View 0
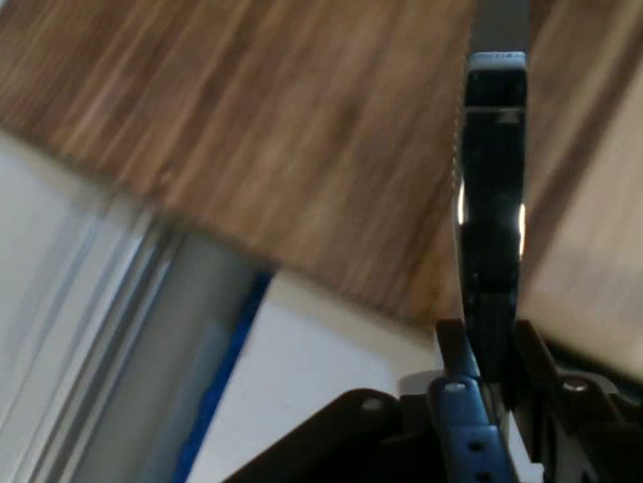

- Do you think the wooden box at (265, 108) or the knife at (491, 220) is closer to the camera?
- The knife
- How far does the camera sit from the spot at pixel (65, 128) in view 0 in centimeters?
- About 49.0 centimeters
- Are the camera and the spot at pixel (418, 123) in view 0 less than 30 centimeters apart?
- No
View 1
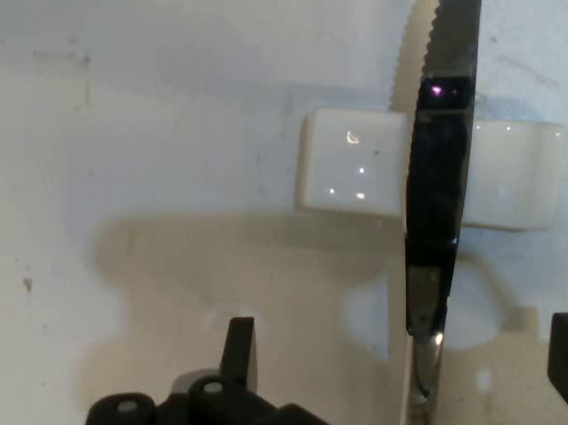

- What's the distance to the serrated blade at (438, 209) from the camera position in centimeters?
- About 19.1 centimeters
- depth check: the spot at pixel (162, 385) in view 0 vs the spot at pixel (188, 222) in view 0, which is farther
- The spot at pixel (162, 385) in view 0
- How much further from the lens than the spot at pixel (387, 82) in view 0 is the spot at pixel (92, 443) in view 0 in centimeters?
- About 19.1 centimeters
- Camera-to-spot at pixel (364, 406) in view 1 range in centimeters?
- About 22.0 centimeters
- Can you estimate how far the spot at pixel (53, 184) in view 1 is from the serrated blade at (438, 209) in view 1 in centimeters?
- About 12.8 centimeters
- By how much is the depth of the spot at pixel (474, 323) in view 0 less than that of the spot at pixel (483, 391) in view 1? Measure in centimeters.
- 5.2 centimeters
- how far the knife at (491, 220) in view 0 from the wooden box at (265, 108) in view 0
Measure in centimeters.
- About 30.3 centimeters
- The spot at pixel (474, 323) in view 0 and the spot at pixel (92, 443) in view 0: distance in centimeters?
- About 51.4 centimeters
